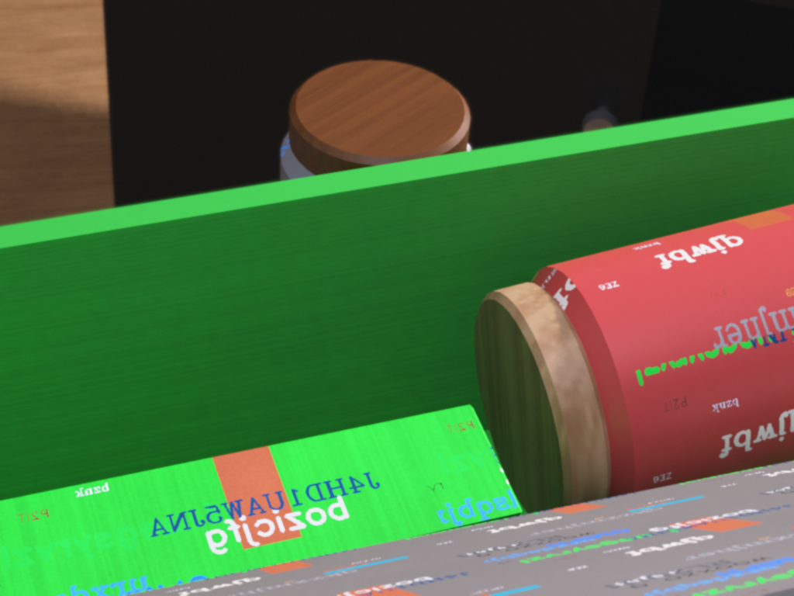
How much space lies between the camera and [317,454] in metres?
0.48

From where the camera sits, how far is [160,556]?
17.88 inches

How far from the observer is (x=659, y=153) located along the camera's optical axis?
57.3 centimetres

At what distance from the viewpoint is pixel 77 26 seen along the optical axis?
2456mm

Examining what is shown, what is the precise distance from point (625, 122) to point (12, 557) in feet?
3.25

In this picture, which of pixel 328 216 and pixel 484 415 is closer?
pixel 328 216

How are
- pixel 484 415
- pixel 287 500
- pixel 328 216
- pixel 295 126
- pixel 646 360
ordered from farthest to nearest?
pixel 484 415 → pixel 295 126 → pixel 328 216 → pixel 646 360 → pixel 287 500

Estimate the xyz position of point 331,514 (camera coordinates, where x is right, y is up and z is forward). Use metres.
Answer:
(-0.017, -0.057, 0.468)

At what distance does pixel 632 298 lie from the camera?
0.52 metres

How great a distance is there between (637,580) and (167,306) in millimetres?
260

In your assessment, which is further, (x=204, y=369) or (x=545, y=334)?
(x=204, y=369)

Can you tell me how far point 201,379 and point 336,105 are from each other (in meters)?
0.10

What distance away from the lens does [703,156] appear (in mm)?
580

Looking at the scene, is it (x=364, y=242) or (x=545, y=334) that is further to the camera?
(x=364, y=242)

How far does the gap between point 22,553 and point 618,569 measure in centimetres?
18.1

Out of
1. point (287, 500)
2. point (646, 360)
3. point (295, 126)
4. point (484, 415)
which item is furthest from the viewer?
point (484, 415)

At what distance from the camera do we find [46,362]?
1.780ft

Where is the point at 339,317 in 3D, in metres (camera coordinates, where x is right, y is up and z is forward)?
(-0.018, -0.006, 0.572)

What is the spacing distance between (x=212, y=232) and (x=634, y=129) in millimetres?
141

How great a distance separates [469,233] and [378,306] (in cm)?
3.8

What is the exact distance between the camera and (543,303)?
52.1 centimetres

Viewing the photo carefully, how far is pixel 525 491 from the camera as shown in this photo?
1.807ft

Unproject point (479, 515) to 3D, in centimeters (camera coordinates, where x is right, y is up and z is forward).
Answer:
(2.2, -5.7, 47.2)
